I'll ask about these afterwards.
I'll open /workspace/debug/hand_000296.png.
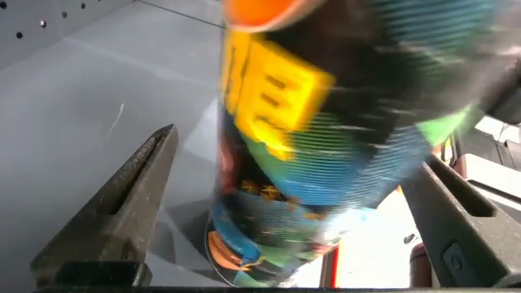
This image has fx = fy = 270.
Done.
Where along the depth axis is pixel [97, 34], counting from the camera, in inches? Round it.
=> 11
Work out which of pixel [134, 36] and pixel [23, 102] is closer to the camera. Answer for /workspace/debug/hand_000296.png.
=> pixel [23, 102]
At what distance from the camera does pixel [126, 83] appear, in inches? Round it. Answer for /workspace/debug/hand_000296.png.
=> 9
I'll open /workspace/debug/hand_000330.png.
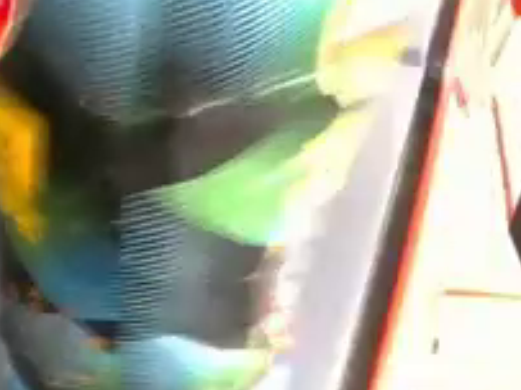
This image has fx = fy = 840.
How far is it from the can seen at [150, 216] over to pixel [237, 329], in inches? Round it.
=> 1
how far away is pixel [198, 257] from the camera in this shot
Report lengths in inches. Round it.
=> 5
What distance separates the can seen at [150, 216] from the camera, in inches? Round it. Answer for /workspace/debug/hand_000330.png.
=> 4
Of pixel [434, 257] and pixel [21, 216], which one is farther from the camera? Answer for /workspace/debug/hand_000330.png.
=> pixel [434, 257]
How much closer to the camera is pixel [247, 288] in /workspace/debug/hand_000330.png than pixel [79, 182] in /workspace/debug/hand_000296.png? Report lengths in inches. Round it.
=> 1
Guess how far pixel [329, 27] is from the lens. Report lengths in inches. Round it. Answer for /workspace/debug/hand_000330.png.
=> 4
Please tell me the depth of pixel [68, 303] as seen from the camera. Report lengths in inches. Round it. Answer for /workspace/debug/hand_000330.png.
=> 5
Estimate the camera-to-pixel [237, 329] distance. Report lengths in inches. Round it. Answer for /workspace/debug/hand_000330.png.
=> 5
